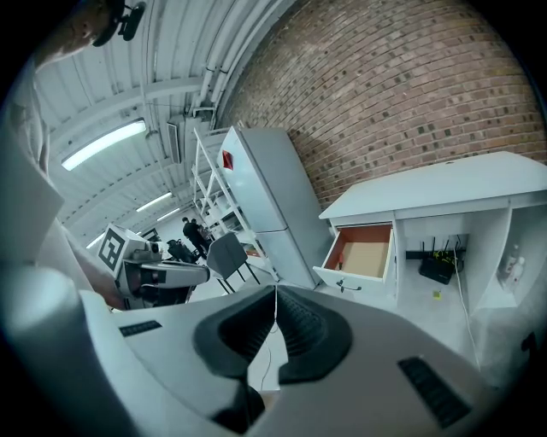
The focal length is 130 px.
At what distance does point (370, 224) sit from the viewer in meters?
0.528

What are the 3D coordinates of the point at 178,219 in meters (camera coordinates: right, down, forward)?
(-3.698, -0.007, 4.141)

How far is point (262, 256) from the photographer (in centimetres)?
145.2

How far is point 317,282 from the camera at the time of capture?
3.694 ft

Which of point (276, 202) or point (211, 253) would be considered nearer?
point (276, 202)

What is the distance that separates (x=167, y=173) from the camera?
296.8 cm

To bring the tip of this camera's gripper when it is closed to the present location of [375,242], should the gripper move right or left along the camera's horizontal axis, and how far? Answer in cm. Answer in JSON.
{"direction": "right", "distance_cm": 54.3}

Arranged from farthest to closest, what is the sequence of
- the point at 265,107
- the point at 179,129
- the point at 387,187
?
the point at 179,129 > the point at 265,107 > the point at 387,187

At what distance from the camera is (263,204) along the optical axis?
38.23 inches

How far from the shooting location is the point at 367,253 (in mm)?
570

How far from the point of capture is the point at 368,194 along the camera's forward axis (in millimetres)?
636

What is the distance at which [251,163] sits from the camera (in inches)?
32.86

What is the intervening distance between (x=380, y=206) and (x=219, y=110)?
2.544 meters

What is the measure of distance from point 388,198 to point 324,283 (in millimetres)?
973

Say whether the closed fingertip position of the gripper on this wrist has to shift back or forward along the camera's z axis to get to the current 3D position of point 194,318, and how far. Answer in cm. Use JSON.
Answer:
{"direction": "back", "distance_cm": 5.8}

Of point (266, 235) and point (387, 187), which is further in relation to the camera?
point (266, 235)

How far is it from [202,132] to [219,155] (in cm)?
53.1

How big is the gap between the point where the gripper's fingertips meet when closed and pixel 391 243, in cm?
58.4

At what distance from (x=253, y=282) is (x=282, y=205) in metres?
1.291

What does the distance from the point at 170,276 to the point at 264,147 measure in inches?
39.77

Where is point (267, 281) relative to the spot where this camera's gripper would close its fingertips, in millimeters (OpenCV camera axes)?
(-114, 761, 1490)

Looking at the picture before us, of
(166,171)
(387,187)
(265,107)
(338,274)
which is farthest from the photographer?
(166,171)

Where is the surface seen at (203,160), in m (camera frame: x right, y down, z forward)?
(-1.045, -0.868, 1.606)

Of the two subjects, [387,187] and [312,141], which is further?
[312,141]

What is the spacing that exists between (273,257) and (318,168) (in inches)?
39.99

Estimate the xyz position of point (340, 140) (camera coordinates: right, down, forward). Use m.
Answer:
(0.518, -0.642, 0.868)

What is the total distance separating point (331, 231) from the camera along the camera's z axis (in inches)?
52.61
